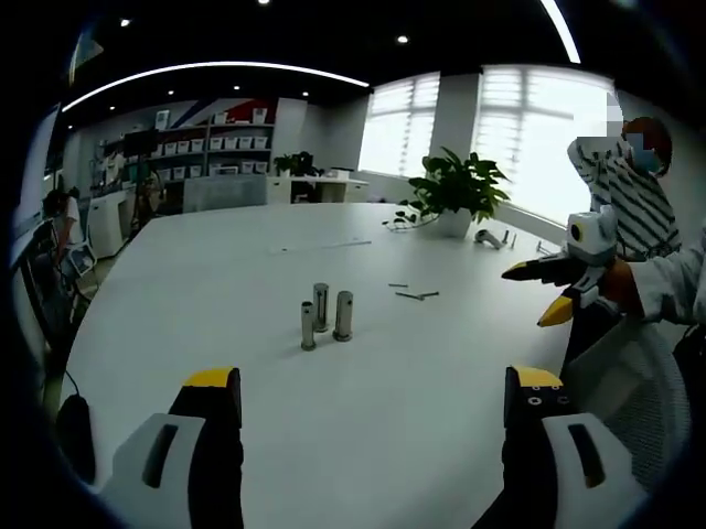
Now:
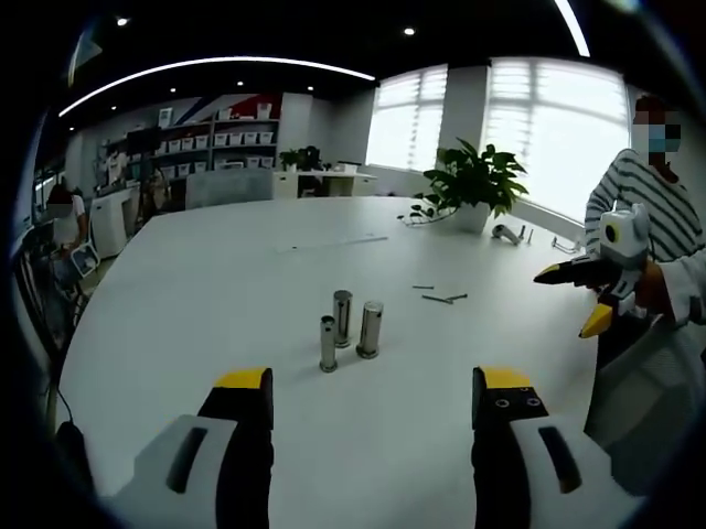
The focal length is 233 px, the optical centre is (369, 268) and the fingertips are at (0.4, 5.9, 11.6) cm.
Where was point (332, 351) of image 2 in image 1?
[310, 332]
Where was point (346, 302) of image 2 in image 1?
[324, 292]
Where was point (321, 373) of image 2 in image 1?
[301, 351]
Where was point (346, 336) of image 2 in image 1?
[325, 323]
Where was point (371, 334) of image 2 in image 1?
[344, 320]
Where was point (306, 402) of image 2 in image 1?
[287, 374]
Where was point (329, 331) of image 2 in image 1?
[307, 313]
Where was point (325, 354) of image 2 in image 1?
[305, 334]
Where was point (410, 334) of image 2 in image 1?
[382, 323]
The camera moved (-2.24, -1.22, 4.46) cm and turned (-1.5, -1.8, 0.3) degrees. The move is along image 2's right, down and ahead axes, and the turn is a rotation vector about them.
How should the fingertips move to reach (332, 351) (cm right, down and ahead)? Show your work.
In image 1: (310, 332)
Lens distortion: small
Corrected for the turn = (310, 332) rotated by (1.5, 1.8, -0.3) degrees = (318, 325)
Shift in y = 325 − 351 = -26 px
Pixels from centre = 325 − 268 = 57 px
Depth = (focal length × move down − pixels from centre × move ahead) / shift = (233 × (-1.22) − 57 × 4.46) / (-26) = (-284.26 − 254.22) / (-26) = -538.48 / (-26) = 20.7 cm
Right of the camera ≈ -3.5 cm
Down from the camera ≈ 7.8 cm
Offset = (right, down, depth) − fingertips = (-3.5, 7.8, 20.7) − (0.4, 5.9, 11.6) = (-3.9, 1.9, 9.1) cm
Between the fingers? no
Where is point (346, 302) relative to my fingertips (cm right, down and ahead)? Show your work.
In image 1: (324, 292)
Lens distortion: small
Corrected for the turn = (324, 292) rotated by (1.5, 1.8, -0.3) degrees = (332, 286)
Shift in y = 286 − 302 = -16 px
Pixels from centre = 286 − 268 = 18 px
Depth = (focal length × move down − pixels from centre × move ahead) / shift = (233 × (-1.22) − 18 × 4.46) / (-16) = (-284.26 − 80.28) / (-16) = -364.54 / (-16) = 22.8 cm
Right of the camera = (x − centre x) × depth / focal length = (346 − 369) × 22.8 / 233 = -2.3 cm
Down from the camera = (y − centre y) × depth / focal length = (302 − 268) × 22.8 / 233 = 3.3 cm
Offset = (right, down, depth) − fingertips = (-2.3, 3.3, 22.8) − (0.4, 5.9, 11.6) = (-2.7, -2.6, 11.2) cm
Between the fingers? no
